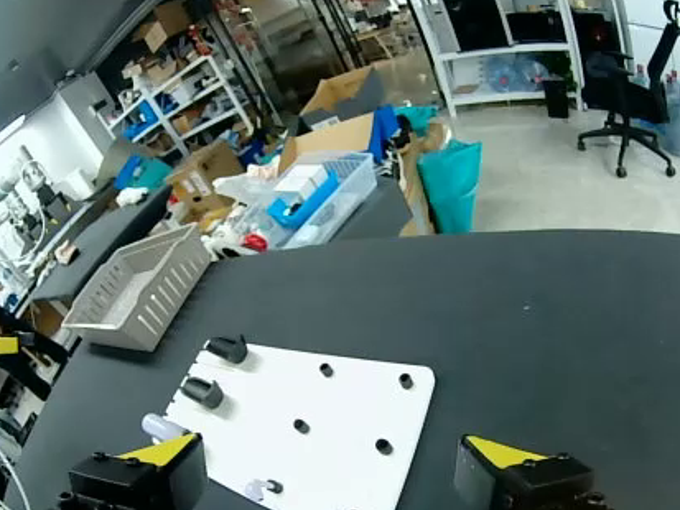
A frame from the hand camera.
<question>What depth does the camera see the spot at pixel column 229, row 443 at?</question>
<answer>29.2 cm or so.</answer>
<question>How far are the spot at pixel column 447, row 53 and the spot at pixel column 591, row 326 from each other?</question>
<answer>I'd say 293.7 cm.</answer>
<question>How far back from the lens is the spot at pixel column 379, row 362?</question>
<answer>Roughly 30.4 cm from the viewpoint.</answer>
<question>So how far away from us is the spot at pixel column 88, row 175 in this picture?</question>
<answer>Estimated at 381.8 cm.</answer>
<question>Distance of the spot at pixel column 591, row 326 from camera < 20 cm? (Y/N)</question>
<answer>N</answer>
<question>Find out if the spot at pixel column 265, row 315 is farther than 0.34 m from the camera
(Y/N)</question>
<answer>Y</answer>
